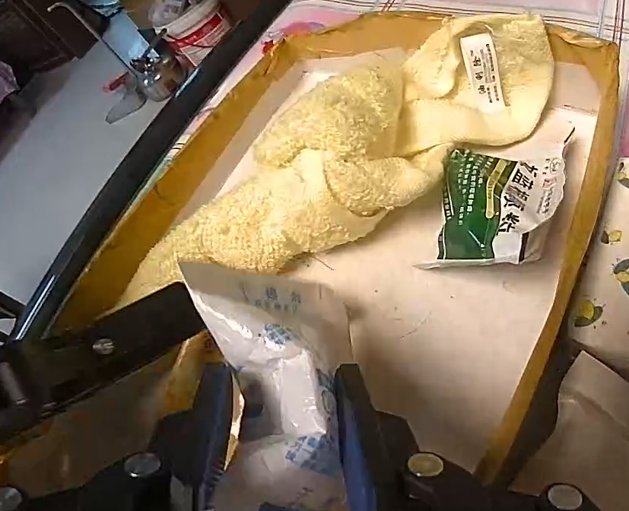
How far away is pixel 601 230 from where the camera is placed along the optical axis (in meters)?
0.129

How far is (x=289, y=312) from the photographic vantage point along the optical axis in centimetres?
13.0

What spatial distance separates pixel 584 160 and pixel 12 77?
3693 mm

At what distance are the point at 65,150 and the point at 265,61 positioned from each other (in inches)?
95.18

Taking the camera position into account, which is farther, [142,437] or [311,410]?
[142,437]

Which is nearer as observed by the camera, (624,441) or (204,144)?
(624,441)

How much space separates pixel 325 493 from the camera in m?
0.103

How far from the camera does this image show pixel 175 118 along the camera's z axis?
31.7 cm

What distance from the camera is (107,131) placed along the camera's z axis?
206.4 cm

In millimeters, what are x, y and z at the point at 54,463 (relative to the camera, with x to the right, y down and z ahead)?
(-126, 103, 189)

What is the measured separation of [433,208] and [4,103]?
3.895 meters

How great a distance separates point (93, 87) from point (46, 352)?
288.9 cm

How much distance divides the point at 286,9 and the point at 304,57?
0.108 metres

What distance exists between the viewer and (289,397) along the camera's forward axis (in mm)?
112

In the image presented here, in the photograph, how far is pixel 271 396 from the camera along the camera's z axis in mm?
114

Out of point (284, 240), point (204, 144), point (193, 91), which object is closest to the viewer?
point (284, 240)

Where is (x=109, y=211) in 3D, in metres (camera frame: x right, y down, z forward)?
(-0.137, -0.030, 0.293)

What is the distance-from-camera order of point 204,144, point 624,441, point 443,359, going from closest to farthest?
point 624,441 < point 443,359 < point 204,144

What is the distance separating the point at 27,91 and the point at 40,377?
4.146 meters

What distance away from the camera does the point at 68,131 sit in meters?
2.338

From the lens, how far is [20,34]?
2.923 m

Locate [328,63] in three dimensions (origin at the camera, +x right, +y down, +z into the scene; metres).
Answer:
(0.008, -0.101, 0.233)

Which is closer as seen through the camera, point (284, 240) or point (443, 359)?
point (443, 359)
